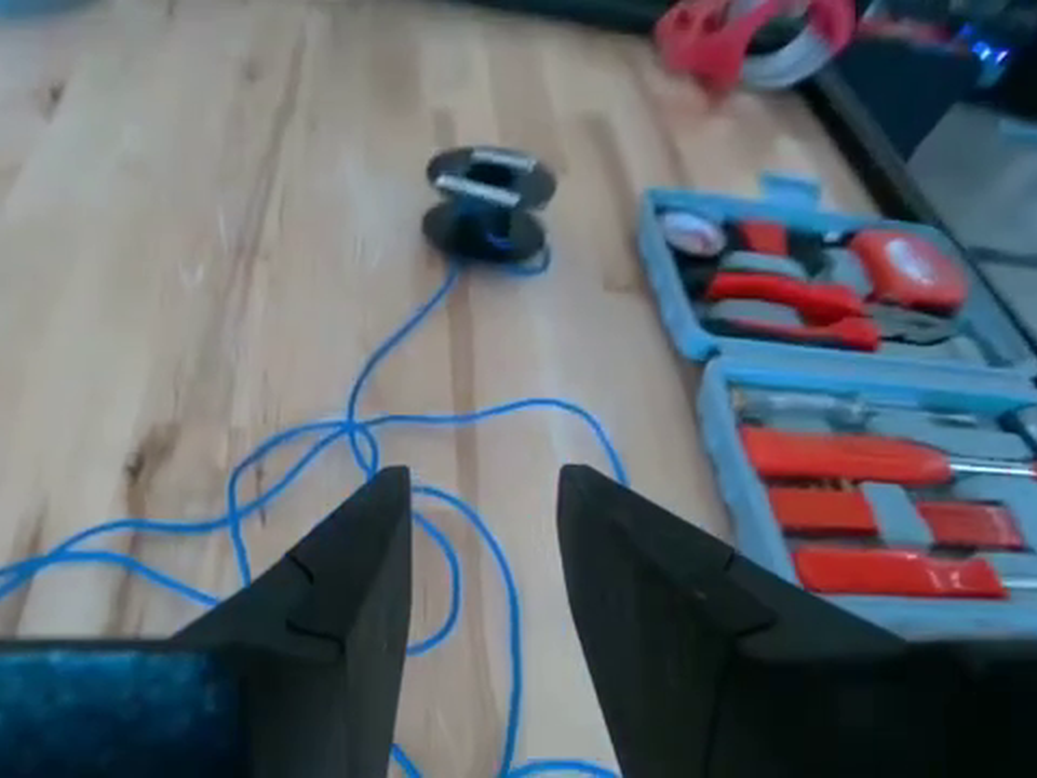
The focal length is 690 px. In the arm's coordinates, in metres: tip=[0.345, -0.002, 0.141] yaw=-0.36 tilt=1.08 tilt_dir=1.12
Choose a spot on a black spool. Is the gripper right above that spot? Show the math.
Black spool: at (497, 184)
Spot straight below the gripper: (375, 745)
Error right in the image ≈ 0.046 m
Error up in the image ≈ 0.262 m
Image right, in the arm's axes = (cos(yaw), sin(yaw)) = (cos(-0.36), sin(-0.36)) = (0.936, -0.352)
Image up, in the arm's axes = (-sin(yaw), cos(yaw)) = (0.352, 0.936)
Move = error right * image right + error up * image up = 0.046 * (0.936, -0.352) + 0.262 * (0.352, 0.936) = (0.135, 0.229) m
Goal = tip + move = (0.345, -0.002) + (0.135, 0.229) = (0.480, 0.227) m
Length of the move = sqrt(0.135^2 + 0.229^2) = 0.266 m
Lined up (within 0.02 m)? 0.266 >= 0.02, so no
